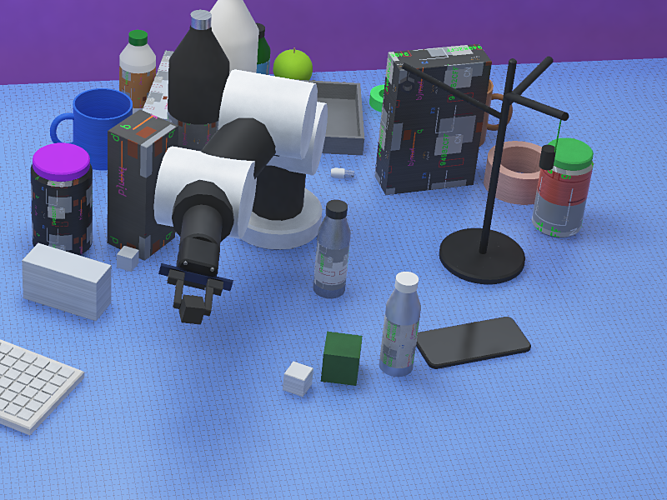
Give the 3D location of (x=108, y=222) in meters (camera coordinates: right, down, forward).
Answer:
(-0.324, -0.039, 2.573)

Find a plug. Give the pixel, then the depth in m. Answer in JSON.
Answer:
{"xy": [342, 173], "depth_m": 2.771}

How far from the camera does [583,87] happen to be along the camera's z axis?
10.056 ft

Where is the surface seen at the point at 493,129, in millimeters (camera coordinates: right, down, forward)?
(258, -195, 2888)

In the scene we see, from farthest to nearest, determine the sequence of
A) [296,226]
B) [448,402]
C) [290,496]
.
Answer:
[296,226], [448,402], [290,496]

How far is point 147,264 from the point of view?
8.414 feet

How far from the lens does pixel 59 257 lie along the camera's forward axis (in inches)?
96.54

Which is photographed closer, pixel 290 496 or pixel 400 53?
pixel 290 496

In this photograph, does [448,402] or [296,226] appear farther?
[296,226]

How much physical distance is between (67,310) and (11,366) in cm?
15.0

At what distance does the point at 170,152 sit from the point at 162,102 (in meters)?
0.443

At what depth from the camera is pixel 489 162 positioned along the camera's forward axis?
2.762 meters

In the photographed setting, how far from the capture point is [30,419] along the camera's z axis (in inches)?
89.05

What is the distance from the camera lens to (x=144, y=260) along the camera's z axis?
2569mm

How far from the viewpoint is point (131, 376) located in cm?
236.5

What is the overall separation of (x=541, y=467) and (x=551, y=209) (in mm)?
513

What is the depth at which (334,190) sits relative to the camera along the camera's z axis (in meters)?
2.753

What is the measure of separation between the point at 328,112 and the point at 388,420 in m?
0.747

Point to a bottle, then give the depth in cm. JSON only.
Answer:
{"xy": [400, 327], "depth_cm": 235.6}
